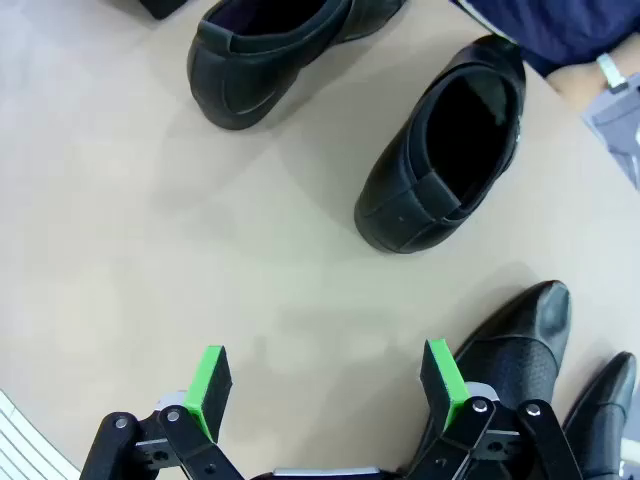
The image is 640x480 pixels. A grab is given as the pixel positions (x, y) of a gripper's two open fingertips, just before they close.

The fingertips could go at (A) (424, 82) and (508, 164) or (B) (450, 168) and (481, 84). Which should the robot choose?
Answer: A

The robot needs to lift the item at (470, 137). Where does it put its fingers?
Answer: [[389, 115], [490, 195]]

